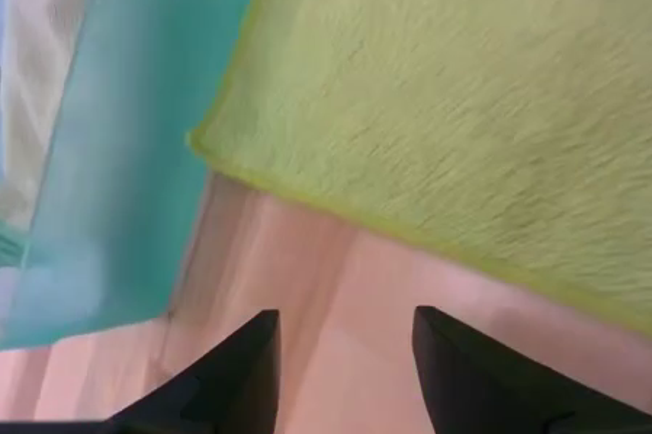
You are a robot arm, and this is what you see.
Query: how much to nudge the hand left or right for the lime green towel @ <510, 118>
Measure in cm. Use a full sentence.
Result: The left/right displacement of the lime green towel @ <510, 118> relative to the tool tip is 4.7cm right.
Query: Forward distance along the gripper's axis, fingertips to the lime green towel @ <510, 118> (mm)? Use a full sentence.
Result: The lime green towel @ <510, 118> lies ahead of the gripper tips, along the gripper axis, by 36mm.
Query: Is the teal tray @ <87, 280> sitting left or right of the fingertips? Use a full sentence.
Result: In the photo, the teal tray @ <87, 280> is found to the left of the gripper.
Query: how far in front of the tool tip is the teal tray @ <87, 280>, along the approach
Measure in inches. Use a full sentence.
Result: The gripper's remaining advance to be level with the teal tray @ <87, 280> is 2.6in.
